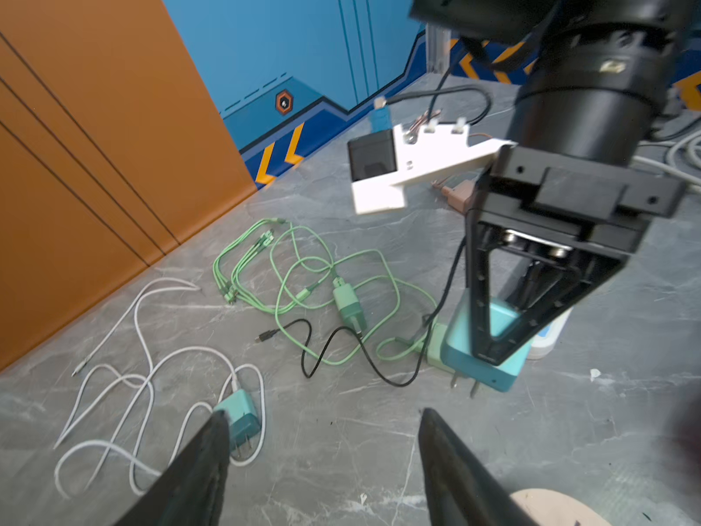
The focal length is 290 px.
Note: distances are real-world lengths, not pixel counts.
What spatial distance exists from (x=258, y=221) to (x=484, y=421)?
462 mm

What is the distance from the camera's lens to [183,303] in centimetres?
47.1

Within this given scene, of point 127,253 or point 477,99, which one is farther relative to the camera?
point 477,99

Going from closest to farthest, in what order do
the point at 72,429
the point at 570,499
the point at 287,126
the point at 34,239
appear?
1. the point at 570,499
2. the point at 72,429
3. the point at 34,239
4. the point at 287,126

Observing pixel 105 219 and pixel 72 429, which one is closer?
pixel 72 429

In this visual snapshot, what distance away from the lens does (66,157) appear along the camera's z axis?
0.420 m

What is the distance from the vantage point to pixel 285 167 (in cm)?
68.5

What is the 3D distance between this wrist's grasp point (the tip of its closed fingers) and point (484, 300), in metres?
0.112

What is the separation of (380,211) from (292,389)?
0.256 meters

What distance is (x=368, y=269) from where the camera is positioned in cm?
43.5

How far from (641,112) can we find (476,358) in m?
0.130

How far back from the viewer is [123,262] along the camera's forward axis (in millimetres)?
545

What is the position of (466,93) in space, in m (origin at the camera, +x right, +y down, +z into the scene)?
(0.254, -0.354, 0.672)

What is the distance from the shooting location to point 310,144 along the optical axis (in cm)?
70.0

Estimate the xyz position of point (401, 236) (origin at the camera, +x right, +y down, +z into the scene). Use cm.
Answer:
(7.5, -3.8, 46.1)

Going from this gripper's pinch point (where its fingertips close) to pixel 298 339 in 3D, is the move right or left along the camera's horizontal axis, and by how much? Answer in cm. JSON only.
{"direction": "left", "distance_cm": 6.3}

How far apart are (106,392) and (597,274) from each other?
555 millimetres

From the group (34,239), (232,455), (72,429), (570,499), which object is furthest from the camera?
(34,239)

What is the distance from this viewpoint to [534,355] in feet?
1.032

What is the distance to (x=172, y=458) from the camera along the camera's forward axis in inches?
12.91

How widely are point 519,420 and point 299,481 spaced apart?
22.0cm

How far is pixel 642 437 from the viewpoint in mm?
273

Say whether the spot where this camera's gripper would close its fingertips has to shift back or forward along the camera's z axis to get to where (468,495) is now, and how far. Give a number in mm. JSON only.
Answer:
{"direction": "back", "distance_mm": 28}

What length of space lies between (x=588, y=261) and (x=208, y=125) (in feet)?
1.953

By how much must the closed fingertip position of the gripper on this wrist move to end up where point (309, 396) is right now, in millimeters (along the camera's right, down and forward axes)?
(-41, 97, 248)

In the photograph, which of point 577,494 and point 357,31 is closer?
point 577,494

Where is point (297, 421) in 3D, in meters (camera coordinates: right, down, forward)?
(-0.061, 0.166, 0.330)
